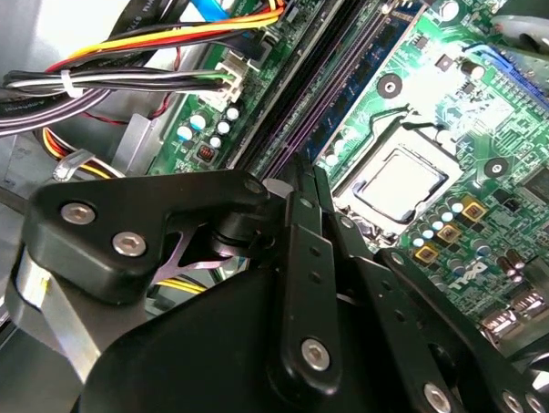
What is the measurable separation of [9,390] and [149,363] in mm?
195

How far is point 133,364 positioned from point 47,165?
0.16m

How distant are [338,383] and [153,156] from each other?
0.18 metres

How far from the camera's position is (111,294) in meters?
0.07

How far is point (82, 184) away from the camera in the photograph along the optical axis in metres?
0.08

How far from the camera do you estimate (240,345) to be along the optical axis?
66mm

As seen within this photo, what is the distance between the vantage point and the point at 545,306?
0.22 meters

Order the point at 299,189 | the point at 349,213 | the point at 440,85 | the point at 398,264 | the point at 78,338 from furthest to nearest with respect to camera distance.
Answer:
the point at 349,213, the point at 440,85, the point at 299,189, the point at 398,264, the point at 78,338

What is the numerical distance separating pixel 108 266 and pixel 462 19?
17.2 cm

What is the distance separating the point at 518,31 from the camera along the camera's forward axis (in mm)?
124

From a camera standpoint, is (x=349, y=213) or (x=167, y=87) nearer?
(x=167, y=87)

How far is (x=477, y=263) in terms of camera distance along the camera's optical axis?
0.737 ft

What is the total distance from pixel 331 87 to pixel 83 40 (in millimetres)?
132

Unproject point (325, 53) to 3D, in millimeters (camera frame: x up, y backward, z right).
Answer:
(71, -165, 24)

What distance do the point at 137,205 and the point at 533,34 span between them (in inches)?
5.29

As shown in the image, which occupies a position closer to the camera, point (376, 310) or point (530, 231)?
point (376, 310)

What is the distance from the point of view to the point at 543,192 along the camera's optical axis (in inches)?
7.70

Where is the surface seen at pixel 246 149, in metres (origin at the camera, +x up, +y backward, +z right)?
(0.029, -0.185, -0.014)

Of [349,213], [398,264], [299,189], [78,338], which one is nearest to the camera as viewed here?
[78,338]

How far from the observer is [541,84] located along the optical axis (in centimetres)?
14.8

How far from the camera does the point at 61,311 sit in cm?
7.0

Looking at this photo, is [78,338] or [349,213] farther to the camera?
[349,213]

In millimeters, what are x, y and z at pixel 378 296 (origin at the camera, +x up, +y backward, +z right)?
(-22, -87, 25)
